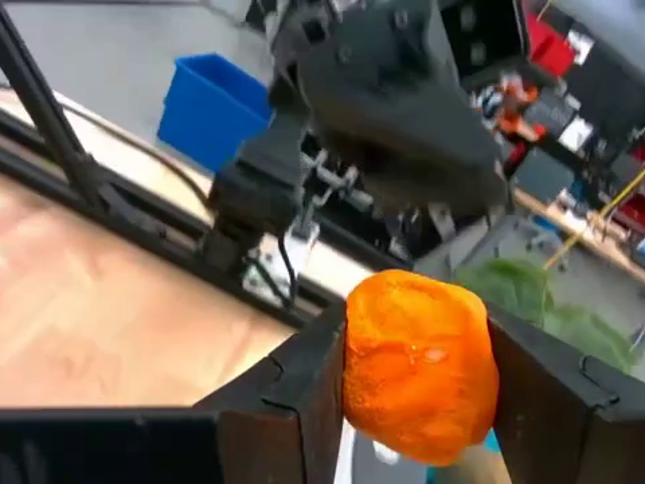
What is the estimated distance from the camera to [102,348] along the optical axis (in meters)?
0.383

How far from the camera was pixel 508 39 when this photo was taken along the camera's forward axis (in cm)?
20.6

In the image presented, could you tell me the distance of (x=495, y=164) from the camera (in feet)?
0.425

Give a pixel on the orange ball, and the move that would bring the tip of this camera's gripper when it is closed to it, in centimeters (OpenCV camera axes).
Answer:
(419,363), offset (-0.2, 0.5, -2.1)

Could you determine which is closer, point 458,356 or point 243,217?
point 458,356

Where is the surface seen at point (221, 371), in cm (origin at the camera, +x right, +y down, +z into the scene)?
(-9.3, 12.1, 41.5)

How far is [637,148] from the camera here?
4.037 m

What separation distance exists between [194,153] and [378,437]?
2.286 m

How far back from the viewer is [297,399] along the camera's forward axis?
0.061 m

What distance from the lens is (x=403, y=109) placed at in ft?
0.482

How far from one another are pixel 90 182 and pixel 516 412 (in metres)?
0.483

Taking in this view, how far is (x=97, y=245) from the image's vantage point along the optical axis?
46.5cm

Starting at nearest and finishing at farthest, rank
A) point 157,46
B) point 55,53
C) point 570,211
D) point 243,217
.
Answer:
point 243,217, point 570,211, point 55,53, point 157,46

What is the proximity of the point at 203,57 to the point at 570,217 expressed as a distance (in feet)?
6.455

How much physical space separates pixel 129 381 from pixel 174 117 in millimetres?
2031

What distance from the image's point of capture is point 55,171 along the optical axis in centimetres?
49.0

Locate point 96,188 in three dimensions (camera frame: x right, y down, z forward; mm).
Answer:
(-229, -54, 469)

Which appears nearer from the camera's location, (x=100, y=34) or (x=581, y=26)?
(x=100, y=34)
